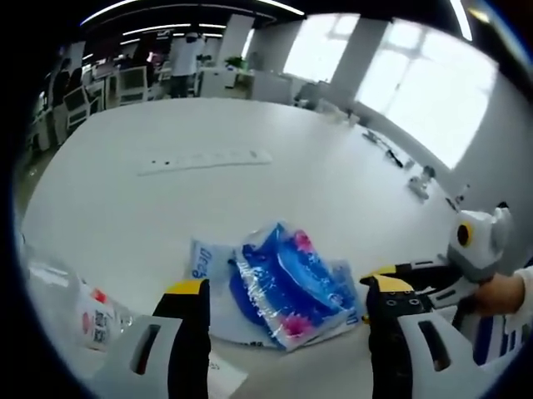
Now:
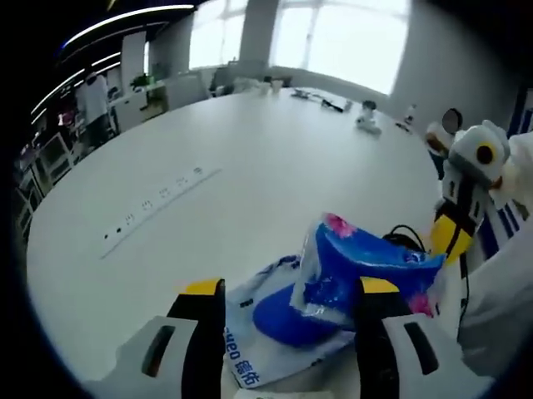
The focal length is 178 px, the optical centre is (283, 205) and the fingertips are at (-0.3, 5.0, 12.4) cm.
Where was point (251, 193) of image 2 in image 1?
[288, 191]
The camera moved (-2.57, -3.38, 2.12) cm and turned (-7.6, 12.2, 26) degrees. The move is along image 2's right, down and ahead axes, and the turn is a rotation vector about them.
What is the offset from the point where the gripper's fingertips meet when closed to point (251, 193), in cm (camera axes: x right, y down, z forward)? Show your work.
Match in image 1: (288, 191)
Lens distortion: small
Without the rotation = (288, 191) rotated by (7.6, -12.2, -26) degrees = (238, 175)
Parallax in y = 175 - 193 = -18 px
Pixels from centre = 175 - 205 = -30 px
Depth = (focal length * move down - pixels from centre * move ahead) / parallax = (178 * (-3.38) - (-30) * 2.12) / (-18) = (-601.64 - (-63.6)) / (-18) = -538.04 / (-18) = 29.9 cm
Right of the camera = (x - centre x) * depth / focal length = (251 - 283) * 29.9 / 178 = -5.4 cm
Down from the camera = (y - centre y) * depth / focal length = (193 - 205) * 29.9 / 178 = -2.0 cm
Offset = (right, down, depth) - fingertips = (-5.4, -2.0, 29.9) - (-0.3, 5.0, 12.4) = (-5.1, -7.0, 17.5) cm
Between the fingers? no
